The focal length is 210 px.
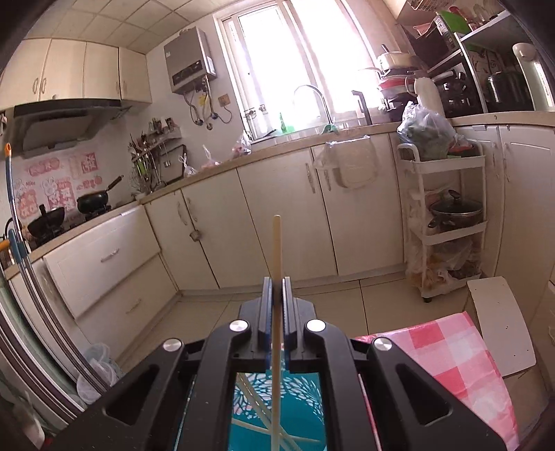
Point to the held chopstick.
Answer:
[276, 249]

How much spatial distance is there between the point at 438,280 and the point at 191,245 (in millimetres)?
1344

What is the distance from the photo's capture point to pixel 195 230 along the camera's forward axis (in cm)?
117.7

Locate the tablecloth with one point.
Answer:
(457, 350)

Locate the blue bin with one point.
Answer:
(301,409)

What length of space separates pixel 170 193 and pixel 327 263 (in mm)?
976

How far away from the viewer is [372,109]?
1.222 m

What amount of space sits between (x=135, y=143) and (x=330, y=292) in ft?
6.469

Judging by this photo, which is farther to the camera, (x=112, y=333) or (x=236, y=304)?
(x=236, y=304)

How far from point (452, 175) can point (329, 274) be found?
0.841m

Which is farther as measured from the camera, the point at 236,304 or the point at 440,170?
the point at 236,304

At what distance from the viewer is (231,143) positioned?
148.6 cm

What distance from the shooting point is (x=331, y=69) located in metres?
1.190

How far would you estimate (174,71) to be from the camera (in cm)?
117.6

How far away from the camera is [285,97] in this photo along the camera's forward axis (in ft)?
4.424

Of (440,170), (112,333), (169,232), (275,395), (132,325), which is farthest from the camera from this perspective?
(169,232)

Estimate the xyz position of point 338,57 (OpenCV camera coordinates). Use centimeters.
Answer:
(44.8, -129.8, 113.9)

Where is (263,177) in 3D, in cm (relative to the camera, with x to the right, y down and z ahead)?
(-7.0, -26.1, 99.9)

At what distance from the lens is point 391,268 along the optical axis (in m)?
1.023

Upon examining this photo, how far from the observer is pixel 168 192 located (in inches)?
44.64
